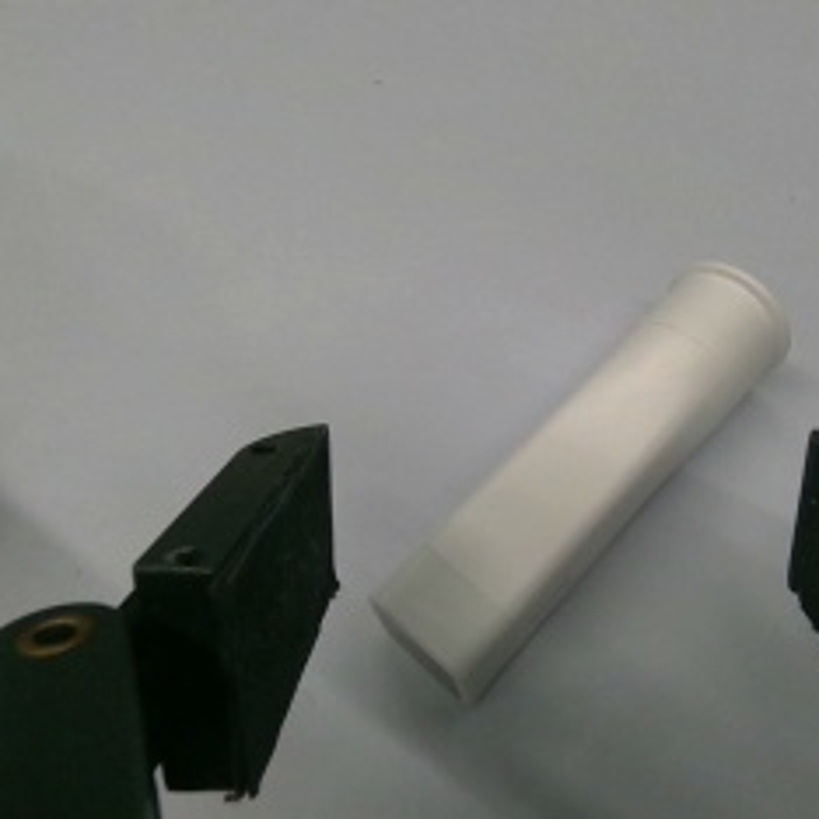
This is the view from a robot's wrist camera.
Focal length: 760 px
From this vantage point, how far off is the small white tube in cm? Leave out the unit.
12.5
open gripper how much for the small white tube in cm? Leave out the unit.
2.2
